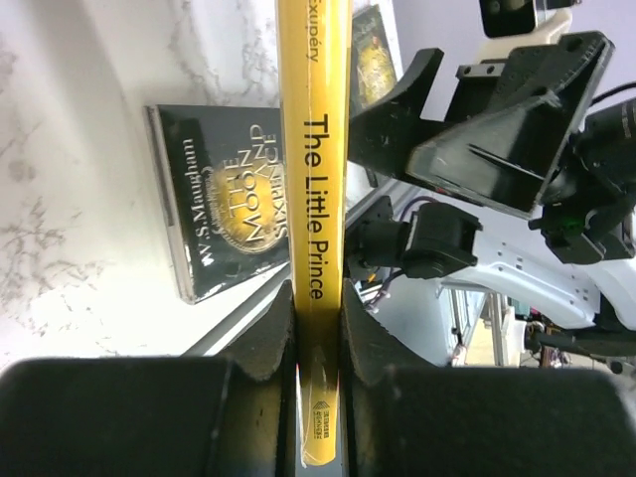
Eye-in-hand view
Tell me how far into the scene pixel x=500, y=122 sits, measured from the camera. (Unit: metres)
0.200 metres.
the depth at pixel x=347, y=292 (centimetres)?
13.1 centimetres.
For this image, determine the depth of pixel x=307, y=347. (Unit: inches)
4.7 inches.
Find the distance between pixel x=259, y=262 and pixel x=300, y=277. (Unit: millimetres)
255 millimetres.
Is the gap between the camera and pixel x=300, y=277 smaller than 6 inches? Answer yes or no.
Yes.
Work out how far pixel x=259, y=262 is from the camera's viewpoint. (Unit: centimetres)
36.0 centimetres.
